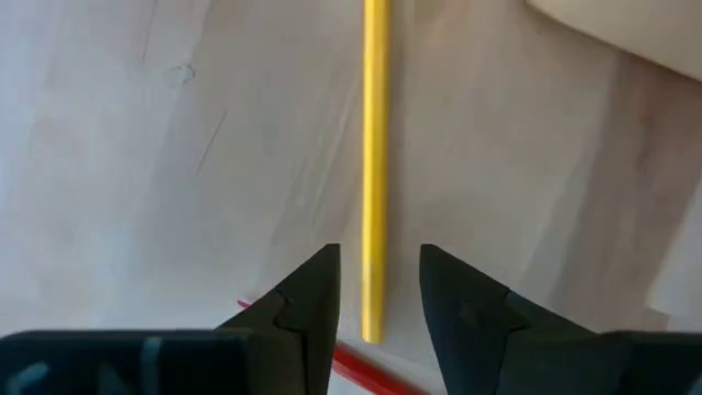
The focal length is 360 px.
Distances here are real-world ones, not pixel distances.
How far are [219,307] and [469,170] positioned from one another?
0.327 feet

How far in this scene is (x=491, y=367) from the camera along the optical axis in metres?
0.063

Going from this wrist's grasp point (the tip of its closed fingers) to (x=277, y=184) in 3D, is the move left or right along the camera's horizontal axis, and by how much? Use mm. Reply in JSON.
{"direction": "left", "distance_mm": 36}

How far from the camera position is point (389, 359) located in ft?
0.415

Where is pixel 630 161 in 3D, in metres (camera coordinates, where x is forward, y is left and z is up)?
(0.120, -0.095, 0.013)

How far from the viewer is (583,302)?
0.124 meters

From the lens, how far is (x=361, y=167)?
121mm

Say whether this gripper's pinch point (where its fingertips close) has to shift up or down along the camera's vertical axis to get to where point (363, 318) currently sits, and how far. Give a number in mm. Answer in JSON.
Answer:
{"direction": "down", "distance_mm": 22}

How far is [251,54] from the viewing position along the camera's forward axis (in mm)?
118

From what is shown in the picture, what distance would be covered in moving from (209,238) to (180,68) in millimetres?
58

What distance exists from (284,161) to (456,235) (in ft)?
0.211

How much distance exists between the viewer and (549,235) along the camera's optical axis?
12.3cm

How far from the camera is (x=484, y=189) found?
0.122 meters

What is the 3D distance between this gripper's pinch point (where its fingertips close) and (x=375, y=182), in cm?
2.8

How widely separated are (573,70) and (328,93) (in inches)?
3.26

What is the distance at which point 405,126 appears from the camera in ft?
0.394

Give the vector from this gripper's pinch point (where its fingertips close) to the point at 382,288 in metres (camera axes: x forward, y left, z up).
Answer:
(0.014, 0.000, -0.011)

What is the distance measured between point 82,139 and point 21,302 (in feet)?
0.205

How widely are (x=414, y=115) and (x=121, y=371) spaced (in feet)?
0.349

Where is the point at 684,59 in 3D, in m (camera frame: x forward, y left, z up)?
(0.116, -0.109, 0.047)

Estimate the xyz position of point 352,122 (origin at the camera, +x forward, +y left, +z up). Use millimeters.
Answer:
(120, 0, 26)

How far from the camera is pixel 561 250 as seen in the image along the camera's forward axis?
0.123 meters
